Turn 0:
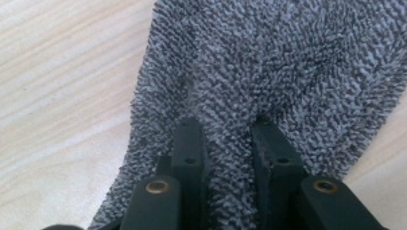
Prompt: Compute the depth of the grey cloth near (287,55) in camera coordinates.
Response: 10.5 centimetres

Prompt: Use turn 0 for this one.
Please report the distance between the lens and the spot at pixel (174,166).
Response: 7.5 centimetres

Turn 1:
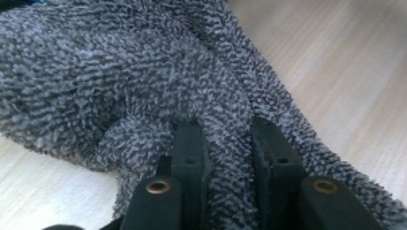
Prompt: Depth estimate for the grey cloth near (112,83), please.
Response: 8.7 centimetres

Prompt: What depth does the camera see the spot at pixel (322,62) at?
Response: 14.7 centimetres

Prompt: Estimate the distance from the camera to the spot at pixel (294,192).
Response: 7.5 centimetres

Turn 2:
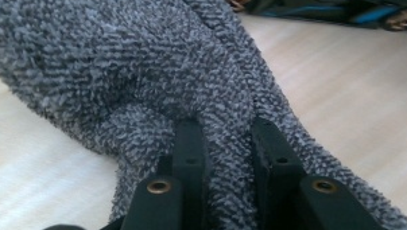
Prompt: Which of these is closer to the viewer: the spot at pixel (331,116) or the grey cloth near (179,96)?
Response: the grey cloth near (179,96)

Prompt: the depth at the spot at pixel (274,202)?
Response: 7.3 centimetres

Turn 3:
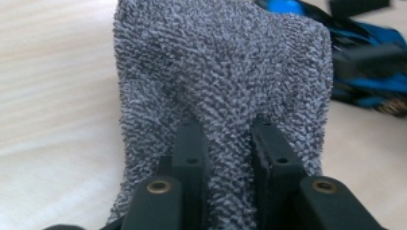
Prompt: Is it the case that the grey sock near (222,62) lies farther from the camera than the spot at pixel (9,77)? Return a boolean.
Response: false

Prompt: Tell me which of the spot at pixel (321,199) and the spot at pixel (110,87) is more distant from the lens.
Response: the spot at pixel (110,87)

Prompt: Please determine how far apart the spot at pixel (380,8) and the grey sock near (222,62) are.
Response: 17.8 centimetres

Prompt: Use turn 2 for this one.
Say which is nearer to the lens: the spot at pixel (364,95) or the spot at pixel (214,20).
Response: the spot at pixel (214,20)

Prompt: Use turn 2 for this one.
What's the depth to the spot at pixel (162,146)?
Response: 8.1 centimetres

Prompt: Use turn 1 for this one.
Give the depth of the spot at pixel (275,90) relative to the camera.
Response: 10.9 centimetres

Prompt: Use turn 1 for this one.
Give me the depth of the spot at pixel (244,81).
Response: 10.7 centimetres

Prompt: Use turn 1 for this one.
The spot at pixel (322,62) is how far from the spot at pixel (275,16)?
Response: 3.3 centimetres

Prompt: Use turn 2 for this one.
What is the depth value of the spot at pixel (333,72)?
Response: 15.1 centimetres

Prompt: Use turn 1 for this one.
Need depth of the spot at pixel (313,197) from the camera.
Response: 6.7 centimetres

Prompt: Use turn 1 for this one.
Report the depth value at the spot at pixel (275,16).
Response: 15.2 centimetres

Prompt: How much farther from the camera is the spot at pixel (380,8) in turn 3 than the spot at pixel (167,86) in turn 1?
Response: 11.8 centimetres

